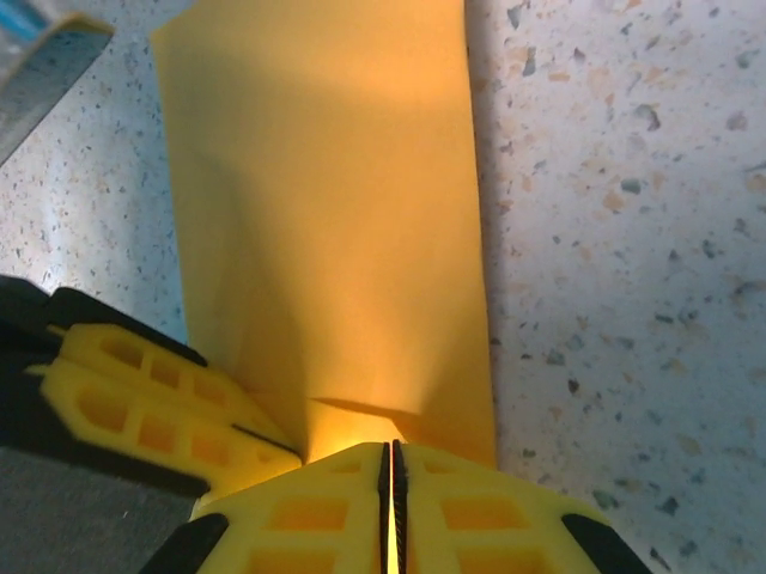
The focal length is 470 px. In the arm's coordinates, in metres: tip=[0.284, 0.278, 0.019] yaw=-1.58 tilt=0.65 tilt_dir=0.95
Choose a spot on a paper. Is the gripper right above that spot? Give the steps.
Paper: pixel (317, 118)
Going straight down, the gripper lands at: (416, 446)
Offset right in the image: about -0.024 m
Offset up in the image: about 0.073 m
Image right, in the arm's axes = (cos(yaw), sin(yaw)) = (cos(-1.58), sin(-1.58)) = (-0.009, -1.000)
Image up, in the arm's axes = (-sin(yaw), cos(yaw)) = (1.000, -0.009)
Move = offset right * image right + offset up * image up = -0.024 * (-0.009, -1.000) + 0.073 * (1.000, -0.009) = (0.073, 0.023) m
New position = tip + move = (0.284, 0.278) + (0.073, 0.023) = (0.357, 0.301) m
Distance to move = sqrt(0.073^2 + 0.023^2) = 0.077 m
Lined up (within 0.02 m)? 0.077 >= 0.02, so no
